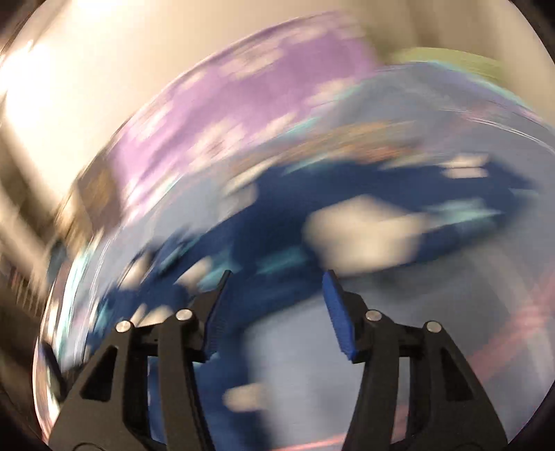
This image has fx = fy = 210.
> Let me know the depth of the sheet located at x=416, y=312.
About 12.2 centimeters from the camera.
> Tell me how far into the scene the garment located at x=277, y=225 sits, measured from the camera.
18.8 centimeters or so.
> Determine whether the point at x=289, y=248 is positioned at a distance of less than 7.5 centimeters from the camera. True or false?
False
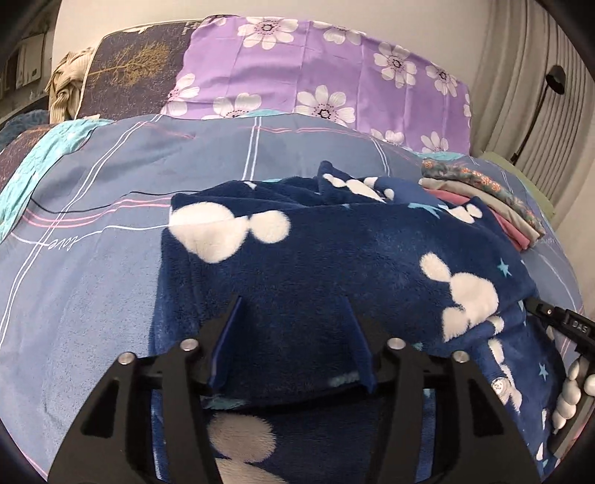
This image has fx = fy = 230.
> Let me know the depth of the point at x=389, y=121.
About 82.0 centimeters from the camera.
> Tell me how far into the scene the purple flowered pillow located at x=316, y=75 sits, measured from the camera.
72.1 centimeters or so.
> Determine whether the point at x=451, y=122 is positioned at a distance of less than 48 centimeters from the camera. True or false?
False
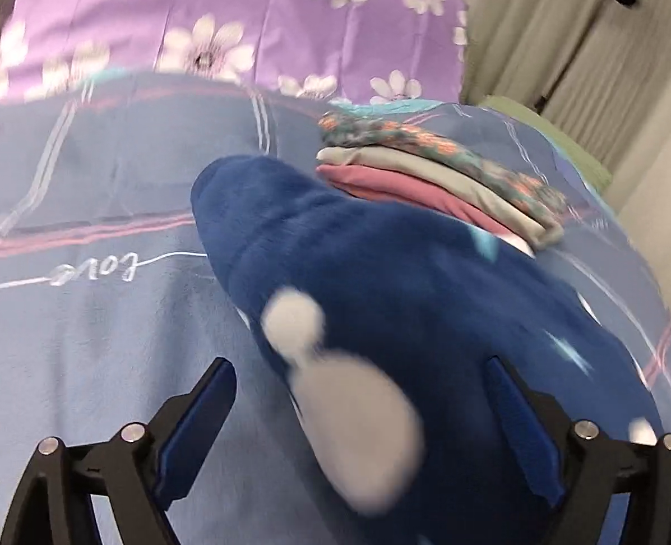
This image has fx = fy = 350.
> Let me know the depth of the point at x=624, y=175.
About 81.0 centimeters from the camera.
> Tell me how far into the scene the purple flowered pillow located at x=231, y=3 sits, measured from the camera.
64.2 centimeters or so.
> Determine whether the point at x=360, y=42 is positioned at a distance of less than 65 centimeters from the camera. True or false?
False
